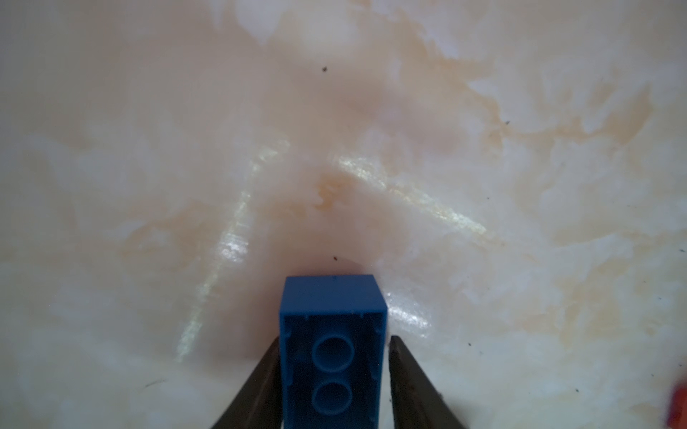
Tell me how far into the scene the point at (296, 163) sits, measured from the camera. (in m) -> 0.081 meters
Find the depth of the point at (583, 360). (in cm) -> 11.5 centimeters
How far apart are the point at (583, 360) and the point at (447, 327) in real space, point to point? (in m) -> 0.075 meters
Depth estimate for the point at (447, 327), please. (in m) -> 0.103 meters
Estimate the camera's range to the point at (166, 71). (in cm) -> 7.2 centimeters
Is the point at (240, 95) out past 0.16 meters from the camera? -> no
